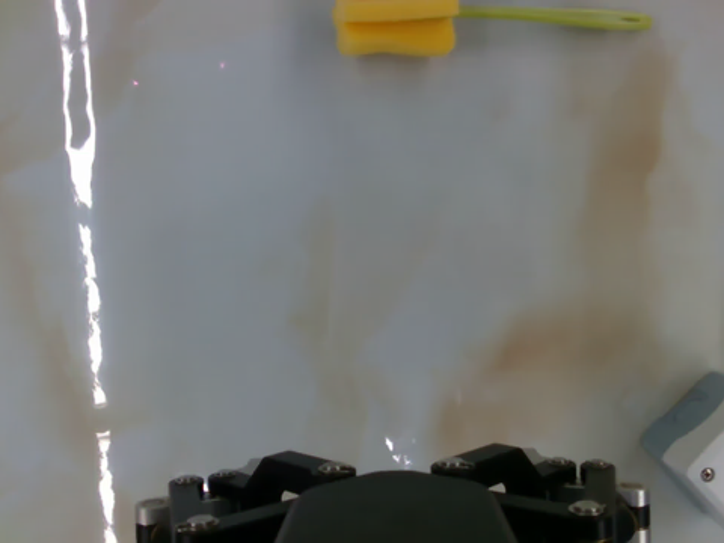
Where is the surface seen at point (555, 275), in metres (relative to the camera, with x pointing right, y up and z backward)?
(0.127, -0.002, -0.439)

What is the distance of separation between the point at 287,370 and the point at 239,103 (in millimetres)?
175

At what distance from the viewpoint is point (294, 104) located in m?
0.44

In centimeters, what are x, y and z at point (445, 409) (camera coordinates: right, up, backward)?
(5.5, -9.0, -44.2)

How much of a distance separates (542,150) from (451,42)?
0.09m

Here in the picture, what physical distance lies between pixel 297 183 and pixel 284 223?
0.03 meters

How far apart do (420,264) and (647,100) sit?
18.2 centimetres

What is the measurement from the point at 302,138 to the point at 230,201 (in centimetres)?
6.2

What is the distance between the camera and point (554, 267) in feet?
1.44

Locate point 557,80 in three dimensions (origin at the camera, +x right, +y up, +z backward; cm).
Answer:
(12.7, 12.4, -43.9)

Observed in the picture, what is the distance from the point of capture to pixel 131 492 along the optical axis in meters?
0.45

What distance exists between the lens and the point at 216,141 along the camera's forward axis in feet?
1.46

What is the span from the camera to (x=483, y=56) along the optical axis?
17.33 inches

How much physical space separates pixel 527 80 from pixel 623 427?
0.23 metres

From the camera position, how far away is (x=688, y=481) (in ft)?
1.23

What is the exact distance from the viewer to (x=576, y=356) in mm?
439

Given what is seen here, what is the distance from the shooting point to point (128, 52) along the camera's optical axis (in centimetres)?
44.7

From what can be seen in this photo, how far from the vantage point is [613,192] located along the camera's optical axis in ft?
1.44
